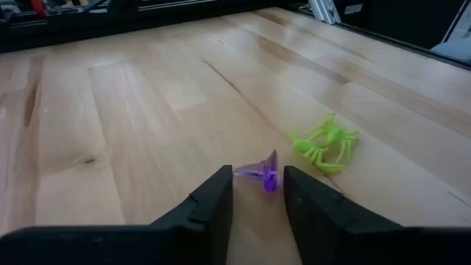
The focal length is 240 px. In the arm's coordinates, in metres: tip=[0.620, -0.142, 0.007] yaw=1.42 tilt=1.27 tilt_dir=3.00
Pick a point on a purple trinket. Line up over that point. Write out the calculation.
Purple trinket: pixel (262, 174)
Spot straight below the gripper: (259, 180)
Offset right in the picture ≈ 0.003 m
Offset up in the picture ≈ 0.003 m
Picture right, in the arm's axes = (cos(yaw), sin(yaw)) = (cos(1.42), sin(1.42)) = (0.150, 0.989)
Picture up, in the arm's axes = (-sin(yaw), cos(yaw)) = (-0.989, 0.150)
Move = offset right · picture right + offset up · picture up = 0.003 · (0.150, 0.989) + 0.003 · (-0.989, 0.150) = (-0.003, 0.003) m
Target = tip + move = (0.620, -0.142) + (-0.003, 0.003) = (0.617, -0.139) m
Distance to move = √((-0.003)² + 0.003²) = 0.004 m
Lined up before moving (within 0.02 m)? 0.004 < 0.02, so yes
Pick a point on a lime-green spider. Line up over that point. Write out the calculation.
Lime-green spider: pixel (333, 134)
Spot straight below the gripper: (259, 180)
Offset right in the picture ≈ 0.042 m
Offset up in the picture ≈ 0.026 m
Picture right, in the arm's axes = (cos(yaw), sin(yaw)) = (cos(1.42), sin(1.42)) = (0.150, 0.989)
Picture up, in the arm's axes = (-sin(yaw), cos(yaw)) = (-0.989, 0.150)
Move = offset right · picture right + offset up · picture up = 0.042 · (0.150, 0.989) + 0.026 · (-0.989, 0.150) = (-0.019, 0.045) m
Target = tip + move = (0.620, -0.142) + (-0.019, 0.045) = (0.601, -0.097) m
Distance to move = √((-0.019)² + 0.045²) = 0.049 m
Lined up before moving (within 0.02 m)? 0.049 ≥ 0.02, so no
